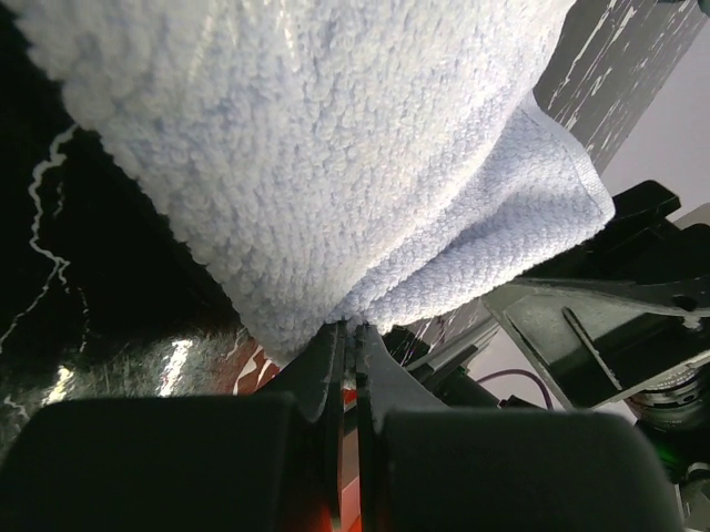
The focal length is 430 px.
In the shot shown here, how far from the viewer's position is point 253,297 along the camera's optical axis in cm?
10.1

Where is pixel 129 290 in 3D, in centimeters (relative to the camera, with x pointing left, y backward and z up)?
(4.2, -8.0, -0.4)

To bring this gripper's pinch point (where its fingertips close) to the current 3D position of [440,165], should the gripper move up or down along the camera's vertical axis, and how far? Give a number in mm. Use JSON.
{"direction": "up", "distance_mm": 52}

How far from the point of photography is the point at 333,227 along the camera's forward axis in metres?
0.11

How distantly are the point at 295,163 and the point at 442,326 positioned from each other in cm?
27.5

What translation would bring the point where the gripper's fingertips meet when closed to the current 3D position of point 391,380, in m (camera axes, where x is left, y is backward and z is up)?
(-0.009, 0.062, -0.003)

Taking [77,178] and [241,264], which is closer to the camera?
[77,178]

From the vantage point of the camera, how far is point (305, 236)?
3.96 inches

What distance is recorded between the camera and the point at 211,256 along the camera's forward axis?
0.08 meters

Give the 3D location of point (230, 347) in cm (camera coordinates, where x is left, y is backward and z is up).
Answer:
(3.4, -11.8, -2.1)

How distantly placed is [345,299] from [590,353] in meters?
0.12

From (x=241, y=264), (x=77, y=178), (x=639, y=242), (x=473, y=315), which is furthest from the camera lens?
(x=473, y=315)

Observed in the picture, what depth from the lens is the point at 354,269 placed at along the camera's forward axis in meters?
0.13

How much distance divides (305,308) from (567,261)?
15.7 cm

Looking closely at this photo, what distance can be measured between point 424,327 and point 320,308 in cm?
18.4

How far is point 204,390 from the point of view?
0.12 m

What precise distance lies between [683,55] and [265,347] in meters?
0.73

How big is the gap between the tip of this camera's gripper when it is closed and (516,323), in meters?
0.07

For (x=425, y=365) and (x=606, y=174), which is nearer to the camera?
(x=425, y=365)

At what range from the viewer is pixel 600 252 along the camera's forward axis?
0.22 metres

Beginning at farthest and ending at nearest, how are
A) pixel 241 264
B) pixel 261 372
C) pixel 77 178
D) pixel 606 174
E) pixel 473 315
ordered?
pixel 606 174, pixel 473 315, pixel 261 372, pixel 241 264, pixel 77 178

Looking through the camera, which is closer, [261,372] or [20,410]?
[20,410]

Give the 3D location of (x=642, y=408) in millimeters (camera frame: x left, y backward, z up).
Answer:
(-174, -261, -84)

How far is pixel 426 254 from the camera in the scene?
15.0 centimetres

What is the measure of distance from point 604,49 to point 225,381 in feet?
0.86

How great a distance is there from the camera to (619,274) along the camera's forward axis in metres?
0.21

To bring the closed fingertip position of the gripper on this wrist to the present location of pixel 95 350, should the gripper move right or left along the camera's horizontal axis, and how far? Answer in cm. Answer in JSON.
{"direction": "left", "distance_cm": 4.8}
